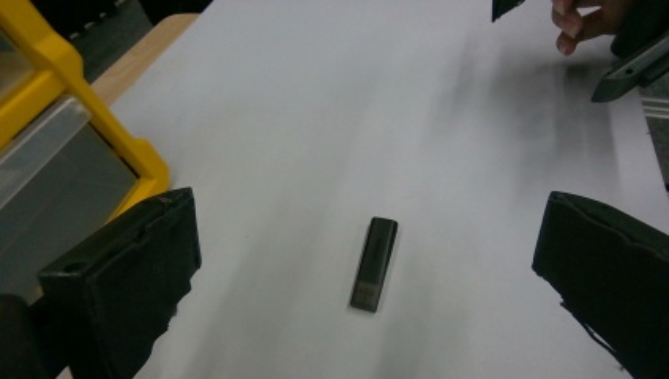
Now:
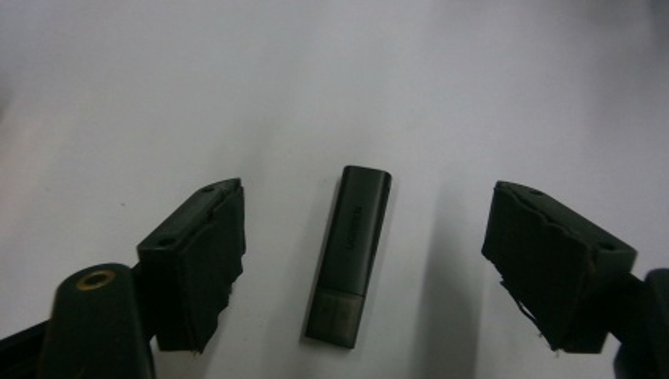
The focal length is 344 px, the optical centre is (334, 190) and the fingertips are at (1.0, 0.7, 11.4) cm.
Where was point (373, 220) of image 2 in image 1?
[387, 245]
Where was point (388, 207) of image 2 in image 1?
[396, 241]
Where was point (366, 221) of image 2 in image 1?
[384, 246]
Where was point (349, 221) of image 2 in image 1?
[374, 246]
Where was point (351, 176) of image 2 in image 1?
[375, 222]
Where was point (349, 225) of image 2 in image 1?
[374, 248]
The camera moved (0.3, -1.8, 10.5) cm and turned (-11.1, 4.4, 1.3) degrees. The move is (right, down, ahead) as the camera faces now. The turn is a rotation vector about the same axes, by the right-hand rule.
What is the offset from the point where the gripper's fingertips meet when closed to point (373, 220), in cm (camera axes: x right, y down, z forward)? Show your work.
Match in image 1: (387, 245)
Lens distortion: small
Corrected for the turn = (387, 245) rotated by (11.1, -4.4, -1.3) degrees = (360, 177)
Shift in y = 177 − 220 = -43 px
Pixels from centre = 177 − 190 = -13 px
Depth = (focal length × move down − pixels from centre × move ahead) / shift = (344 × (-1.8) − (-13) × 10.5) / (-43) = (-619.2 − (-136.5)) / (-43) = -482.7 / (-43) = 11.2 cm
Right of the camera = (x − centre x) × depth / focal length = (373 − 334) × 11.2 / 344 = 1.3 cm
Down from the camera = (y − centre y) × depth / focal length = (220 − 190) × 11.2 / 344 = 1.0 cm
Offset = (right, down, depth) − fingertips = (1.3, 1.0, 11.2) − (1.0, 0.7, 11.4) = (0.3, 0.3, -0.2) cm
Between the fingers? yes
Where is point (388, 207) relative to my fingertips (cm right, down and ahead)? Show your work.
Match in image 1: (396, 241)
Lens distortion: small
Corrected for the turn = (396, 241) rotated by (11.1, -4.4, -1.3) degrees = (369, 173)
Shift in y = 173 − 207 = -34 px
Pixels from centre = 173 − 190 = -17 px
Depth = (focal length × move down − pixels from centre × move ahead) / shift = (344 × (-1.8) − (-17) × 10.5) / (-34) = (-619.2 − (-178.5)) / (-34) = -440.7 / (-34) = 13.0 cm
Right of the camera = (x − centre x) × depth / focal length = (388 − 334) × 13.0 / 344 = 2.0 cm
Down from the camera = (y − centre y) × depth / focal length = (207 − 190) × 13.0 / 344 = 0.6 cm
Offset = (right, down, depth) − fingertips = (2.0, 0.6, 13.0) − (1.0, 0.7, 11.4) = (1.0, -0.1, 1.6) cm
Between the fingers? no
